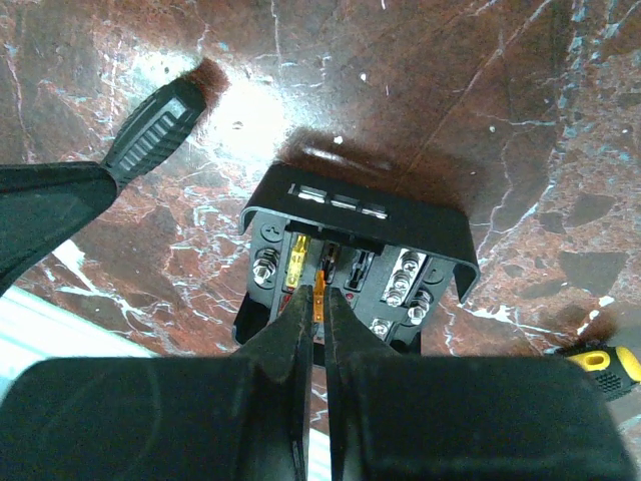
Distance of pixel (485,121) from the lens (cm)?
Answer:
13.6
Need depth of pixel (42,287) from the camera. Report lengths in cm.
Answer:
24.4
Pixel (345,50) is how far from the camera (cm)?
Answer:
12.9
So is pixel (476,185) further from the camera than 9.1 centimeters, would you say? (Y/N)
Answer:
Y
